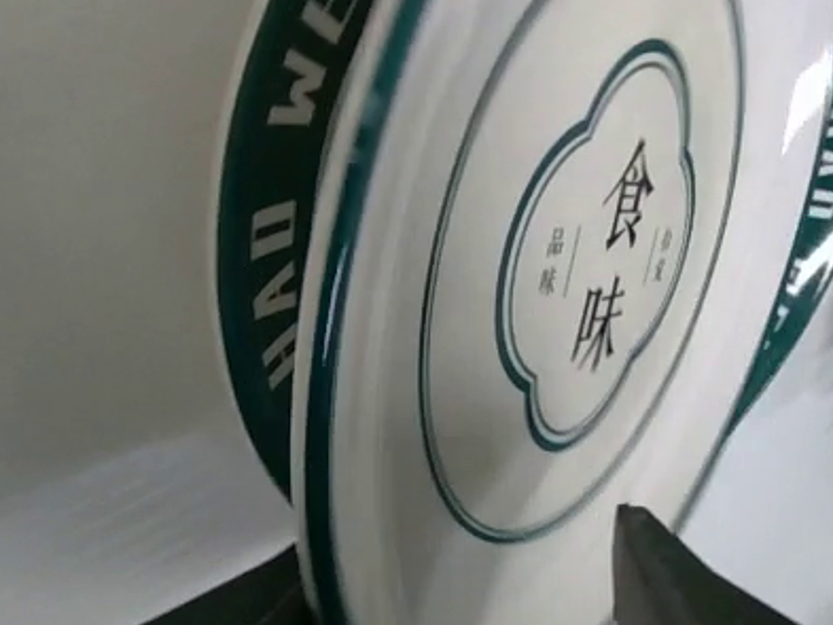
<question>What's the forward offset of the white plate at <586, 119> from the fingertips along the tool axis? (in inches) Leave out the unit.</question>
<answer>1.5</answer>
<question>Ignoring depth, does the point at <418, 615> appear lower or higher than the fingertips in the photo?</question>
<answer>lower</answer>
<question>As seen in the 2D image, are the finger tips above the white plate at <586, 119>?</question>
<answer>no</answer>
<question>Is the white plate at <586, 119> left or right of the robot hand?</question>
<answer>right</answer>
